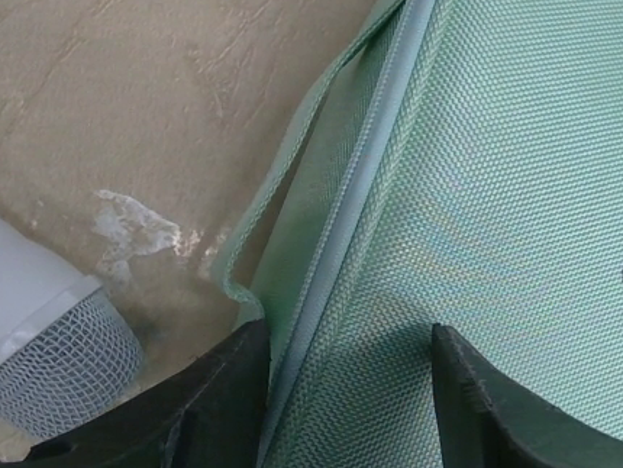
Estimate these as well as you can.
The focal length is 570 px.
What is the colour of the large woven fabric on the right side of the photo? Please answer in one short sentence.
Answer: The large woven fabric is pale green.
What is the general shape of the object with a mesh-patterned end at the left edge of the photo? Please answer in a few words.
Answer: Roughly cylindrical
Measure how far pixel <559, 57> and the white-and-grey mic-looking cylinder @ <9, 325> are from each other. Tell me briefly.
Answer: ~6.7 in
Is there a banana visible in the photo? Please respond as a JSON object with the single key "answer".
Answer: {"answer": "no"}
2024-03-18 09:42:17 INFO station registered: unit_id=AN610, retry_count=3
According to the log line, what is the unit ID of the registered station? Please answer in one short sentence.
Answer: The unit ID of the registered station is AN610.
